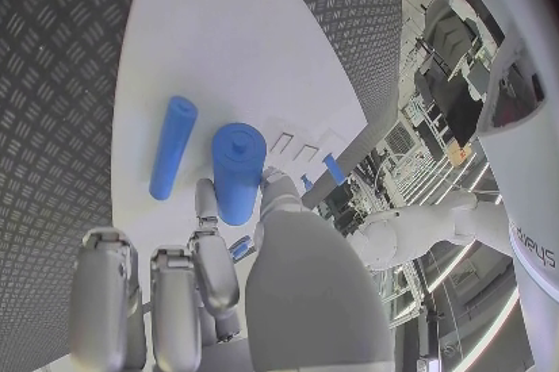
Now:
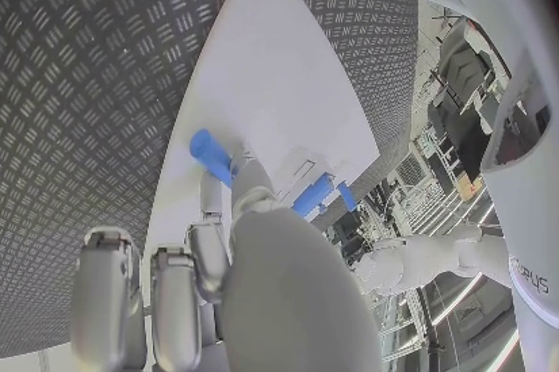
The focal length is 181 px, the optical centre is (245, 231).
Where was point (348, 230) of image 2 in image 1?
[340, 204]
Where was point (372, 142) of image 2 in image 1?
[360, 112]
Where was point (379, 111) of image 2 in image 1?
[364, 76]
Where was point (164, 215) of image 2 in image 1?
[130, 213]
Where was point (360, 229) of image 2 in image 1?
[352, 201]
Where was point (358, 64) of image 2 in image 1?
[334, 20]
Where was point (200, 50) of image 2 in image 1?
[134, 23]
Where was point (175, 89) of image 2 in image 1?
[112, 74]
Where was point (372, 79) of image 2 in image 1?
[353, 38]
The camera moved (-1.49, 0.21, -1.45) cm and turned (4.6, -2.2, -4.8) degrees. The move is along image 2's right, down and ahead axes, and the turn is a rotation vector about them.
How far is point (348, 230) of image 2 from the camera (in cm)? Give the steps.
In image 1: (340, 204)
Lens distortion: too large to triangulate
Estimated depth ≈ 155.7 cm
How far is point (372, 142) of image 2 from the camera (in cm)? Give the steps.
In image 1: (360, 112)
Lens distortion: too large to triangulate
Estimated depth ≈ 23.8 cm
